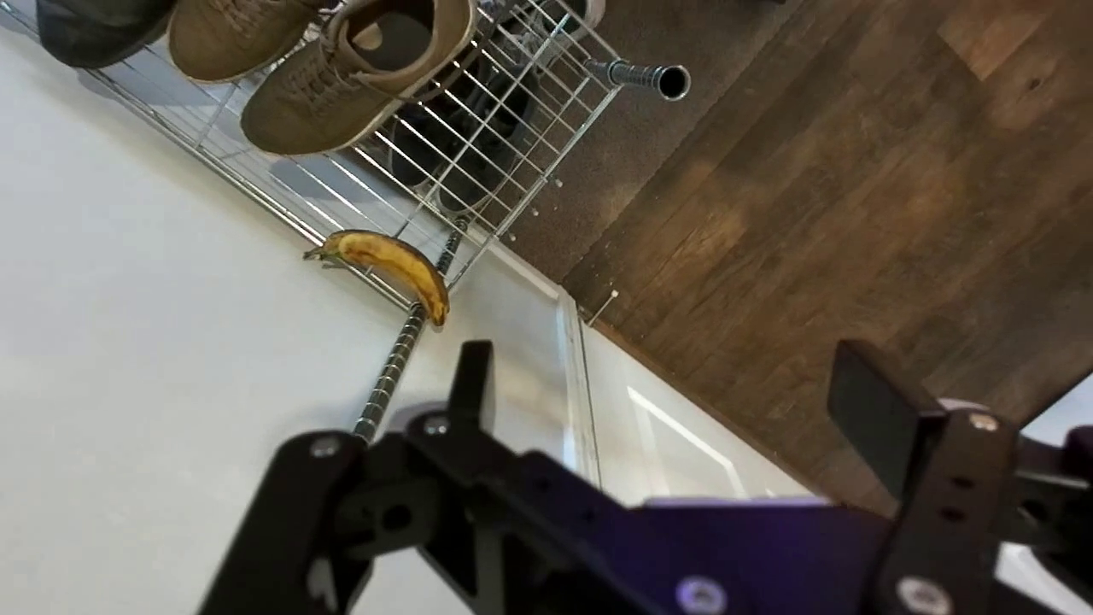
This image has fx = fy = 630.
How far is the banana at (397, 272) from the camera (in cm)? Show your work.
Actual span ≈ 15.7 cm
Edges: (328, 237), (447, 297)
Apparent span = √((447 - 328)² + (297 - 237)²) = 133 px
Distance from the camera = focal length · actual span / apparent span = 630 · 15.7 / 133 = 74.4 cm
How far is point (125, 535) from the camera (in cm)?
38.8
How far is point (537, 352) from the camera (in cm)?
109.1
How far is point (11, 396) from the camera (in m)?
0.410
